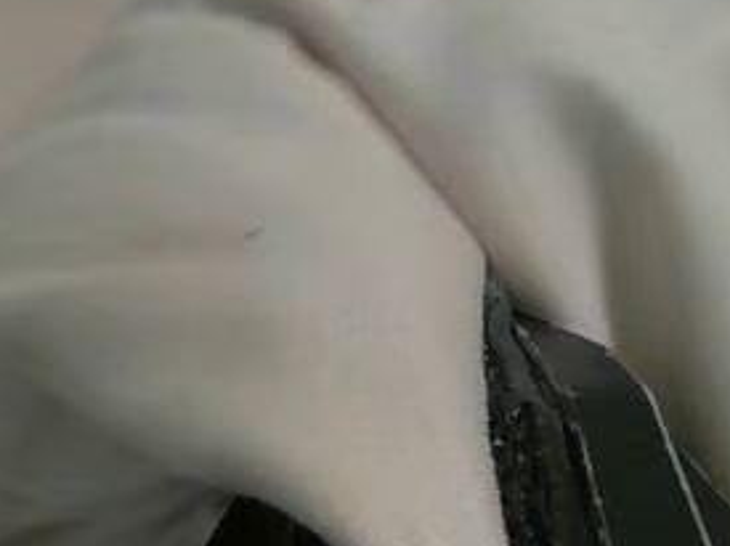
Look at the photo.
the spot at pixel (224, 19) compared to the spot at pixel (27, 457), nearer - the spot at pixel (27, 457)
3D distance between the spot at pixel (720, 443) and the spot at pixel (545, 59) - 5cm
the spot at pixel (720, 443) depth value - 8cm
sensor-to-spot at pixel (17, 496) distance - 10cm
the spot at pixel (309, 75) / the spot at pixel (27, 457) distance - 5cm
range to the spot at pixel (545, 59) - 11cm
